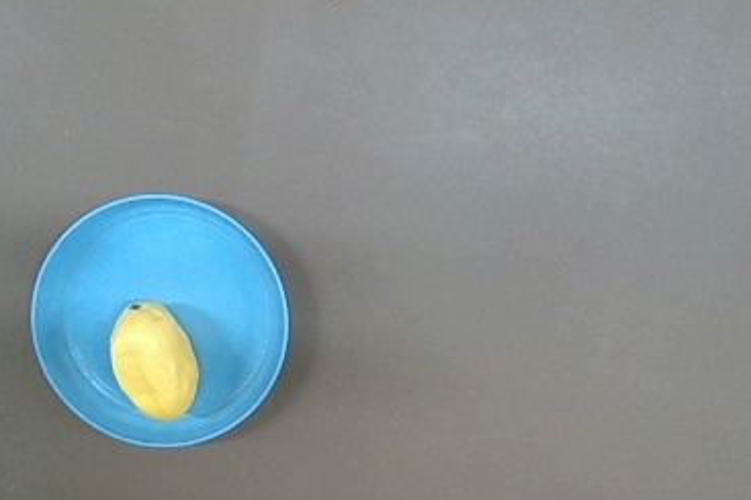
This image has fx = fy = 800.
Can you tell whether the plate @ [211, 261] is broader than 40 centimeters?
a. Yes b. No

b

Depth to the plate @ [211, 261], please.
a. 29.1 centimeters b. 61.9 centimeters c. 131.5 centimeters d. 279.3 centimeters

b

